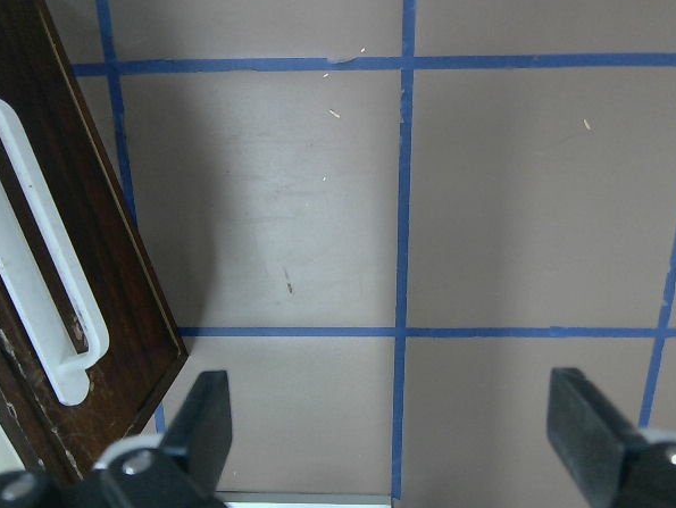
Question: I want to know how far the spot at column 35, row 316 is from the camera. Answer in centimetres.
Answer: 30.8 cm

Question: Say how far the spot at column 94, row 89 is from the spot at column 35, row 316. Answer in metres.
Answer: 0.210 m

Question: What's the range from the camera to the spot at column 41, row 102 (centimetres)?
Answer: 38.0 cm

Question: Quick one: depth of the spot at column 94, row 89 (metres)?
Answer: 0.431 m

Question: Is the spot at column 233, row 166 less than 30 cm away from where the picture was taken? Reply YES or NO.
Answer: NO

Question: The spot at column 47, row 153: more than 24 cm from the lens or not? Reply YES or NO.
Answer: YES

